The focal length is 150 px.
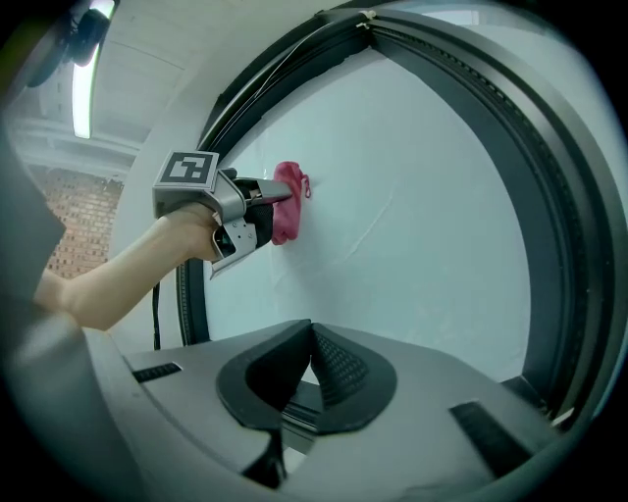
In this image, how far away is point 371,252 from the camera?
0.195m

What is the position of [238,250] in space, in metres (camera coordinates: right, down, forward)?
(-0.083, 0.004, 0.158)

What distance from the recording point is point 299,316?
0.802 feet

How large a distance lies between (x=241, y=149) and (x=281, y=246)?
1.421ft

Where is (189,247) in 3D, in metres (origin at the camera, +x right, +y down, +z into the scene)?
(-0.135, 0.000, 0.137)

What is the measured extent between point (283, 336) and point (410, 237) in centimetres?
18.1

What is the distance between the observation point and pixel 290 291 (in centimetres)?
26.1

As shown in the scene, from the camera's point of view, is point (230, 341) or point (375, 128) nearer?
point (230, 341)

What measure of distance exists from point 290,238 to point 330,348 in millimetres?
190

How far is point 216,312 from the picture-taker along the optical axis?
420mm

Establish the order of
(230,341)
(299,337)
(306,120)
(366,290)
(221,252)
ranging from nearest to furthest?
(230,341)
(299,337)
(221,252)
(366,290)
(306,120)

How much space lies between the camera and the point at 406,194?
0.571 feet

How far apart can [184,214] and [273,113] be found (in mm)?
465

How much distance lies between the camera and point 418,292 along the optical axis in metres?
0.156

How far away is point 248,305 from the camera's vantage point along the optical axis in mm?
325

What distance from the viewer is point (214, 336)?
425mm

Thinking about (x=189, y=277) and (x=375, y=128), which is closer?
(x=375, y=128)
